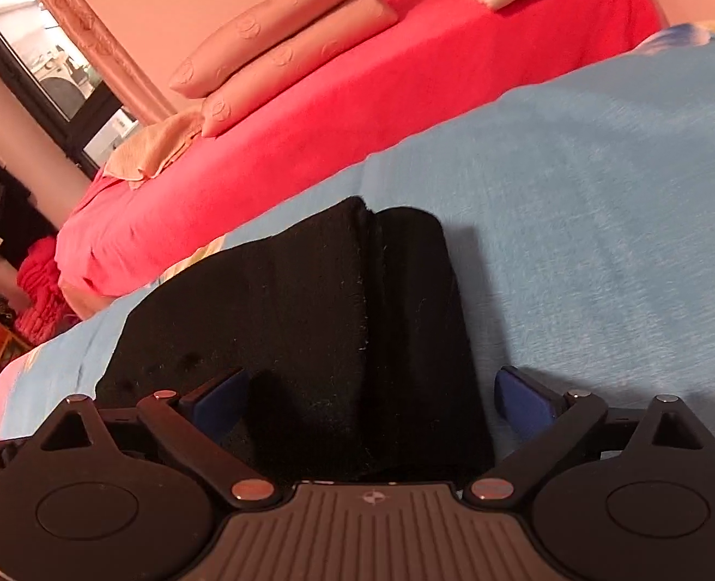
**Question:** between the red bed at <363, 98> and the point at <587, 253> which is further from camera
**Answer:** It's the red bed at <363, 98>.

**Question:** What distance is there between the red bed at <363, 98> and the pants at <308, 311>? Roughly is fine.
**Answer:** About 62cm, straight-line.

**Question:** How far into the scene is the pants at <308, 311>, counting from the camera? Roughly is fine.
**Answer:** 15cm or so.

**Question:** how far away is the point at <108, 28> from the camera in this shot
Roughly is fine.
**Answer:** Depth: 112cm.

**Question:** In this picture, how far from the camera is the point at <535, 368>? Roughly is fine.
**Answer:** About 14cm from the camera.

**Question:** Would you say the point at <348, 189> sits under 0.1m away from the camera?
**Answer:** no

